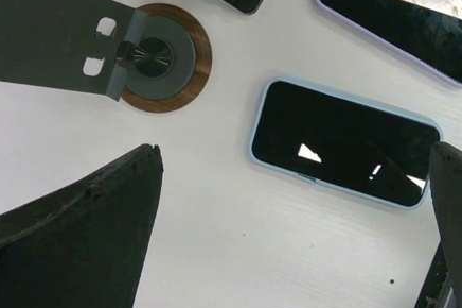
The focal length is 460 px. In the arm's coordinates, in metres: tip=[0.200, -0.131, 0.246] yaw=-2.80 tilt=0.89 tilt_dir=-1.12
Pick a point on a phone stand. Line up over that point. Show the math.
Phone stand: pixel (66, 40)
Where the gripper would land: (331, 116)
Error right in the picture ≈ -0.165 m
Error up in the picture ≈ 0.055 m
Picture right, in the arm's axes = (cos(yaw), sin(yaw)) = (cos(-2.80), sin(-2.80)) = (-0.942, -0.335)
Picture up, in the arm's axes = (-sin(yaw), cos(yaw)) = (0.335, -0.942)
Move = error right * picture right + error up * picture up = -0.165 * (-0.942, -0.335) + 0.055 * (0.335, -0.942) = (0.174, 0.003) m
New position = tip + move = (0.200, -0.131) + (0.174, 0.003) = (0.374, -0.128) m
Length of the move = sqrt(0.174^2 + 0.003^2) = 0.174 m
Lined up already (within 0.02 m)? 0.174 >= 0.02, so no
